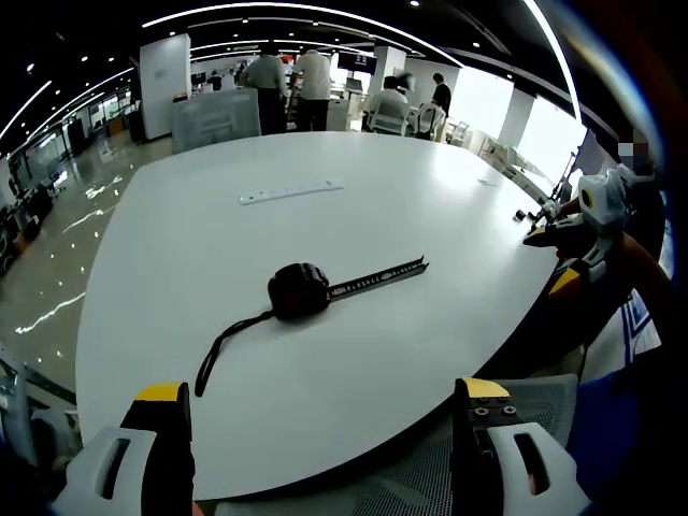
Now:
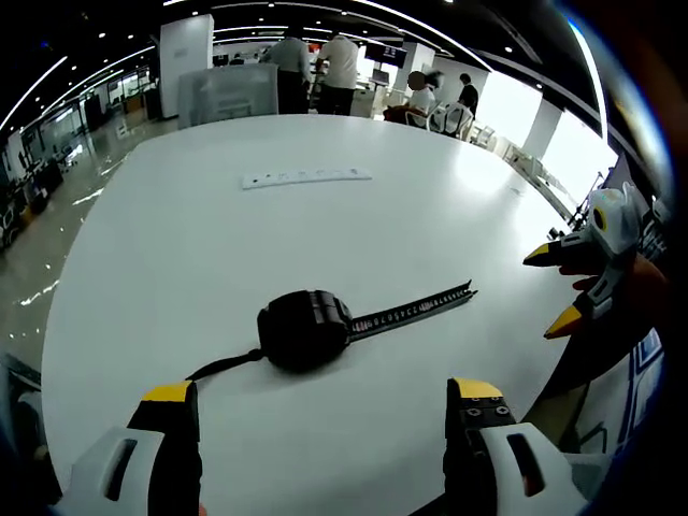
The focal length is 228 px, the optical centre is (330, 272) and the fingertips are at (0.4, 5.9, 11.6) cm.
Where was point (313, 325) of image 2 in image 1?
[306, 281]
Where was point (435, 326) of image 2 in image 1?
[396, 291]
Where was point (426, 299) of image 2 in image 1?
[386, 271]
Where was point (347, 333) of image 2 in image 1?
[327, 291]
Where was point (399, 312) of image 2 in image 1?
[365, 280]
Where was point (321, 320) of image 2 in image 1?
[307, 278]
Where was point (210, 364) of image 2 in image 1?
[233, 326]
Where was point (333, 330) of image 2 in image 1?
[316, 286]
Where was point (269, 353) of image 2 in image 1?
[276, 312]
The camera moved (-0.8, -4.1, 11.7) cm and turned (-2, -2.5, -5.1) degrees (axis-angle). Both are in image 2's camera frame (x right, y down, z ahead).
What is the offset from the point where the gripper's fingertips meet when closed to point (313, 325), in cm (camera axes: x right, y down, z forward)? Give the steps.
Match in image 1: (306, 281)
Lens distortion: small
Without the rotation = (306, 281) rotated by (2, 2.5, 5.1) degrees = (316, 271)
Shift in y = 271 − 325 = -54 px
Pixels from centre = 271 − 272 = -1 px
Depth = (focal length × move down − pixels from centre × move ahead) ÷ shift = (228 × (-4.1) − (-1) × 11.7) ÷ (-54) = (-934.8 − (-11.7)) ÷ (-54) = -923.1 ÷ (-54) = 17.1 cm
Right of the camera = (x − centre x) × depth ÷ focal length = (313 − 330) × 17.1 ÷ 228 = -1.3 cm
Down from the camera = (y − centre y) × depth ÷ focal length = (325 − 272) × 17.1 ÷ 228 = 4.0 cm
Offset = (right, down, depth) − fingertips = (-1.3, 4.0, 17.1) − (0.4, 5.9, 11.6) = (-1.7, -1.9, 5.5) cm
Between the fingers? no
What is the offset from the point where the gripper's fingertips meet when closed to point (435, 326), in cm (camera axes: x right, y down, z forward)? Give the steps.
Match in image 1: (396, 291)
Lens distortion: too large to triangulate
Estimated depth ≈ 27.3 cm
Right of the camera ≈ 14.0 cm
Down from the camera ≈ 7.1 cm
Offset = (right, down, depth) − fingertips = (14.0, 7.1, 27.3) − (0.4, 5.9, 11.6) = (13.6, 1.2, 15.7) cm
Between the fingers? no
